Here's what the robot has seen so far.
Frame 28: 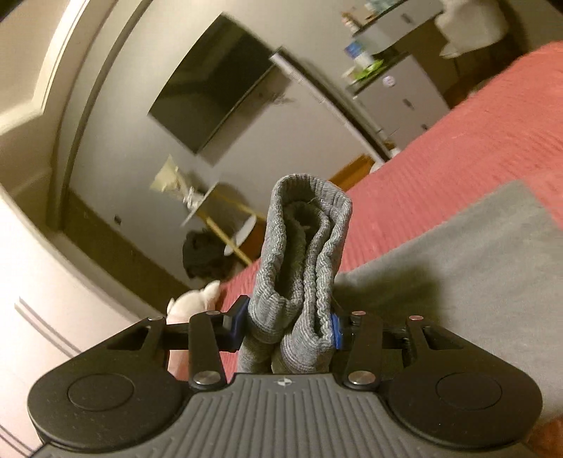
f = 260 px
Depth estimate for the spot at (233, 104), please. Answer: 1.71 m
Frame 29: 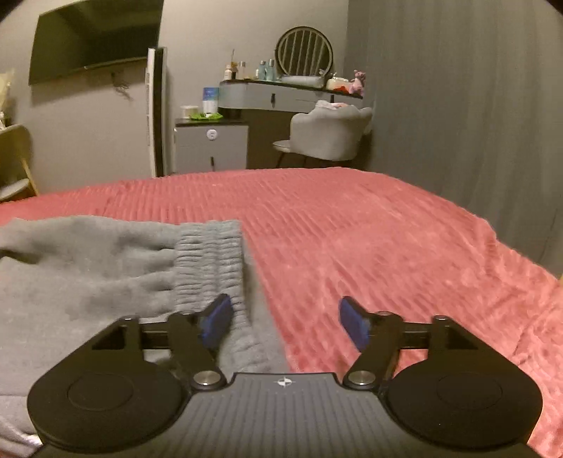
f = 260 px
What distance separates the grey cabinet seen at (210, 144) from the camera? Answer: 1.36 m
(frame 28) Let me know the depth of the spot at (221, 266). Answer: 2.24 m
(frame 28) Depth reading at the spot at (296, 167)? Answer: 2.02 m
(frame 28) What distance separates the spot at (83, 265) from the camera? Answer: 2.53 m
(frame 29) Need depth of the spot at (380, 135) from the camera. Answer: 1.51 m
